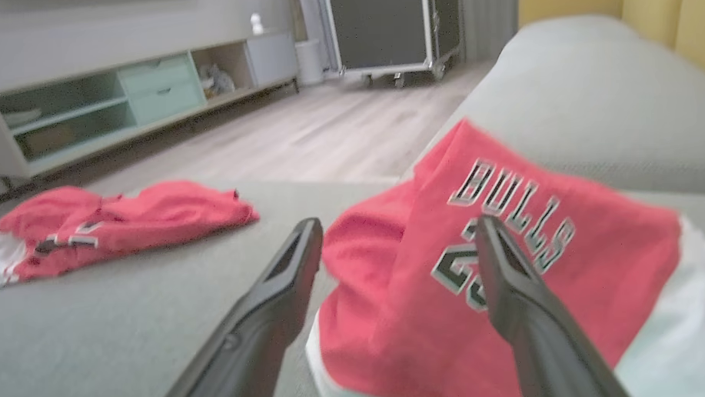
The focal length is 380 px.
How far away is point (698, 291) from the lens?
0.16 metres

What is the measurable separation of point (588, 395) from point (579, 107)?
684 mm

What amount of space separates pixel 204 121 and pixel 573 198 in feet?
9.48

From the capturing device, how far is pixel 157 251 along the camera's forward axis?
1.282 ft

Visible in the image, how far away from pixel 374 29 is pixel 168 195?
246.6 cm

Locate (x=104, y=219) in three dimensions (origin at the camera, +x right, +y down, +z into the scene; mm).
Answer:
(-243, 21, 399)

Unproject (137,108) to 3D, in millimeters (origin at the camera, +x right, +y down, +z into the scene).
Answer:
(-1091, -461, 2044)

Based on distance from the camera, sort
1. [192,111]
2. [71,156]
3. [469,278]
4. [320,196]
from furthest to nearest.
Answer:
[192,111]
[71,156]
[320,196]
[469,278]

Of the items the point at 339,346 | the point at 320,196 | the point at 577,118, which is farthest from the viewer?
the point at 577,118

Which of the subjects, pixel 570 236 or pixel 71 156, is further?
pixel 71 156

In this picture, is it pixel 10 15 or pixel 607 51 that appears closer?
pixel 607 51

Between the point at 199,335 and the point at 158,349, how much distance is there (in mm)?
27

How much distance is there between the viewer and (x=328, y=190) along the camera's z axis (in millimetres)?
479

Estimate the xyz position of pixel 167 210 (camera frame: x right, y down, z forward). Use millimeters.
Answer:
(-178, 12, 388)

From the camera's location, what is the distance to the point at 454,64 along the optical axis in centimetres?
322.0

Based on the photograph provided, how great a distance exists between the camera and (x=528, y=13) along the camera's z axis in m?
2.34

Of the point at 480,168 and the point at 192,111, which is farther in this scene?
the point at 192,111

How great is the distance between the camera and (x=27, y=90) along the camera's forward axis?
1.87 metres

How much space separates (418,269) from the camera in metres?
0.16

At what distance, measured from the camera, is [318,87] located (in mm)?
3263

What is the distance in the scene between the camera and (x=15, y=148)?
1620 millimetres

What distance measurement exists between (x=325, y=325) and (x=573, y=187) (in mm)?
150

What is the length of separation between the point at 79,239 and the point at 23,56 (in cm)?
212.4
